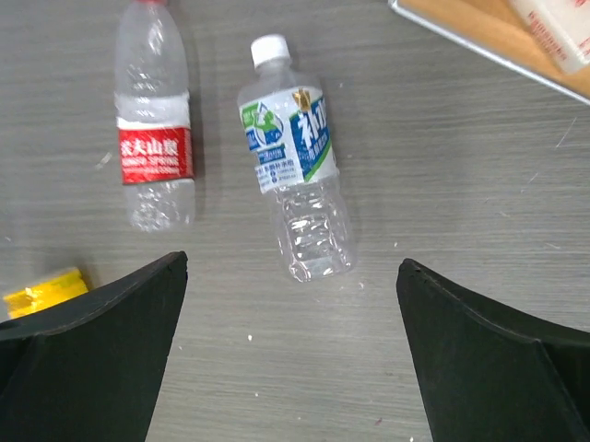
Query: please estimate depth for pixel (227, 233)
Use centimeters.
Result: 36.1 centimeters.
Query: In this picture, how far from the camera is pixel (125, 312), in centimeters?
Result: 9.8 centimeters.
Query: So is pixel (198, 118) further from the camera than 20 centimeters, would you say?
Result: Yes.
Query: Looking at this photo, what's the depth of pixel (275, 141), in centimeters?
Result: 27.4 centimeters.
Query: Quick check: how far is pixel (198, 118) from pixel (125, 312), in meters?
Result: 0.290 meters.
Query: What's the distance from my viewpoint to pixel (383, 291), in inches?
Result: 13.3 inches.
